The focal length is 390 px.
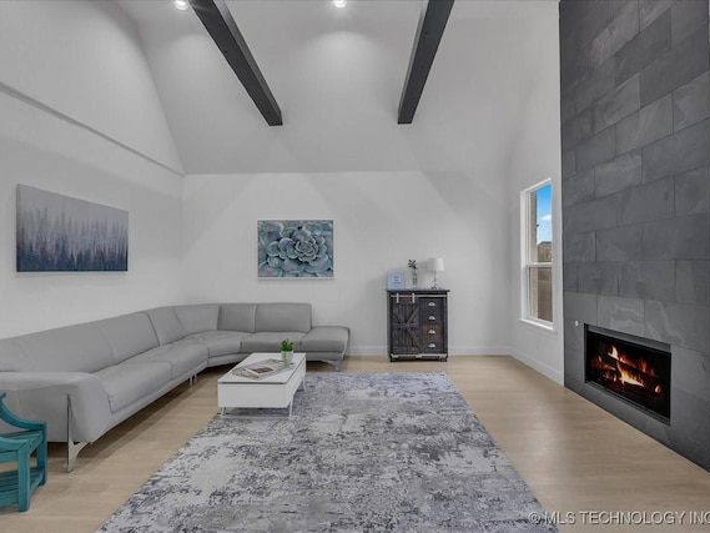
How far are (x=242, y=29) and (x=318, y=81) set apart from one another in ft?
3.39

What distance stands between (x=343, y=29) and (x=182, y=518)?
4.85 meters

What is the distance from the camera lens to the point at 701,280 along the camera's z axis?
2.55 m

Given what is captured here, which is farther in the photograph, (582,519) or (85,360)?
(85,360)

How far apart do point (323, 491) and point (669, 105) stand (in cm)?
354

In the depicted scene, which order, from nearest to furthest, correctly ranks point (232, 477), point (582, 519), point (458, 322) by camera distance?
point (582, 519) < point (232, 477) < point (458, 322)

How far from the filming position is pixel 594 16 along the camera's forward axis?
3.69m

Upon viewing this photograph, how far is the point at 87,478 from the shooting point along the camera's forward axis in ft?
8.33

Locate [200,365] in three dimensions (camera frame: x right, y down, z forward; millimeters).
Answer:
(-1754, 1117, 4458)

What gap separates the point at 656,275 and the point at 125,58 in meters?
5.58

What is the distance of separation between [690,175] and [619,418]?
208 cm

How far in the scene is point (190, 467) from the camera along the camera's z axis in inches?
104

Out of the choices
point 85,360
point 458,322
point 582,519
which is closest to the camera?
point 582,519

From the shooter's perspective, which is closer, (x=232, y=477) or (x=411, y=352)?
(x=232, y=477)

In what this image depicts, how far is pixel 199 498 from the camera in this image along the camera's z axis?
7.45 feet

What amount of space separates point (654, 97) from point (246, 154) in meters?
4.87

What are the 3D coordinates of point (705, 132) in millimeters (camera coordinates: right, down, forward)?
(2264, -862, 2522)

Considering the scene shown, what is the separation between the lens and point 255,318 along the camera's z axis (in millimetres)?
5726

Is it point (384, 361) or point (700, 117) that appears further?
point (384, 361)

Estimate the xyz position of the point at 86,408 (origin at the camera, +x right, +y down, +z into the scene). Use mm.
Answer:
(-1800, 954, 2642)

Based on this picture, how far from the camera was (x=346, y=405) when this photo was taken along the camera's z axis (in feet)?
12.4

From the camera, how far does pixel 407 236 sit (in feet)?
19.9

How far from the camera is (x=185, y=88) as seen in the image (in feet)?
16.6
